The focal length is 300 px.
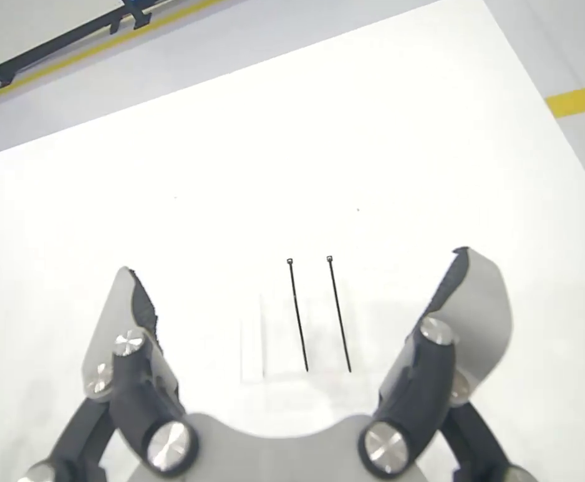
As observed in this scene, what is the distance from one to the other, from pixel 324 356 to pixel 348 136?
0.246 meters

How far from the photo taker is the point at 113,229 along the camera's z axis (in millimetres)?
389

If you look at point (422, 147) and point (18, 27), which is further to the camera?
point (18, 27)

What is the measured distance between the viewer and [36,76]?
2.066m

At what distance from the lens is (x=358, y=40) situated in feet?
1.299

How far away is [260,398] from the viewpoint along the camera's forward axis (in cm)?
24.1

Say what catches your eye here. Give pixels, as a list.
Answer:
- clear plastic sheet (272, 340)

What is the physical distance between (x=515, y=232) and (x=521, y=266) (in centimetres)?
3.0

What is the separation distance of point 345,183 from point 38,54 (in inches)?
115.32

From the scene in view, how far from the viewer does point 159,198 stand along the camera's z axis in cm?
38.8

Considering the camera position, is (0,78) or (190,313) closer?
(190,313)

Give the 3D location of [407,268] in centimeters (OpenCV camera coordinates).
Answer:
(10.4, 2.5, 25.2)

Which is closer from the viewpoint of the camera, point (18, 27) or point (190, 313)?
point (190, 313)

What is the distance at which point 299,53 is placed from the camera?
1.391ft

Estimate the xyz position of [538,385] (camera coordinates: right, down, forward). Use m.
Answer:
(0.171, 0.101, 0.191)

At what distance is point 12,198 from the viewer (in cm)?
49.1

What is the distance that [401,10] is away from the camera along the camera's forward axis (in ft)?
4.282

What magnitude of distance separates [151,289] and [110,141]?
1.006ft
